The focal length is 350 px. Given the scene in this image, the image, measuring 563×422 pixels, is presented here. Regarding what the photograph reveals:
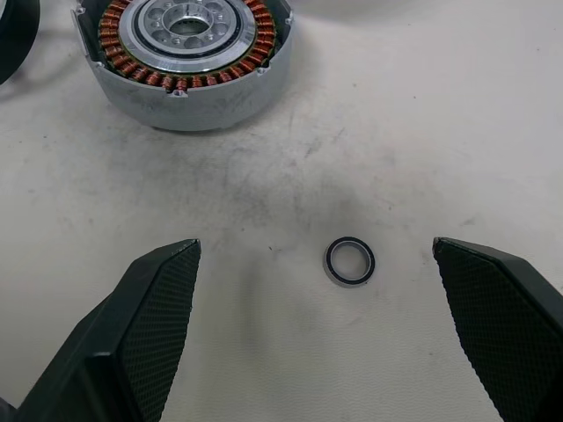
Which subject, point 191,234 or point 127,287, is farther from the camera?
point 191,234

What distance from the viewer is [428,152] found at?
16.2 centimetres

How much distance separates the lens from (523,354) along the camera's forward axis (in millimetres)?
65

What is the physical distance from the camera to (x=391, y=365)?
12.3 cm

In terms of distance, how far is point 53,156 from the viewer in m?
0.145

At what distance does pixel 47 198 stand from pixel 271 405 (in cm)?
11.6

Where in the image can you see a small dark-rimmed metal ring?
(350,262)

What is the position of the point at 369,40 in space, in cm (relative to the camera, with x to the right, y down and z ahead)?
(5.0, -9.1, 18.5)

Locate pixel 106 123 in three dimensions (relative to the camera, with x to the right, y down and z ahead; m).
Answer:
(-0.076, -0.039, 0.154)

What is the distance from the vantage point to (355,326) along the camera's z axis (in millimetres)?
128

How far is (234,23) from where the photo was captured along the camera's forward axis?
0.502ft

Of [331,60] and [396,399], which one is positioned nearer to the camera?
[396,399]

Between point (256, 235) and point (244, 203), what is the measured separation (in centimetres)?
1.5

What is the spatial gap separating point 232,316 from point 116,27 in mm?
130

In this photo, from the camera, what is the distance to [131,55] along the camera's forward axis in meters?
0.143

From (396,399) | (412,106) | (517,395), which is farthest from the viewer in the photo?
(412,106)

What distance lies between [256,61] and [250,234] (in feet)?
0.241

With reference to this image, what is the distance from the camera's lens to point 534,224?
0.151 metres
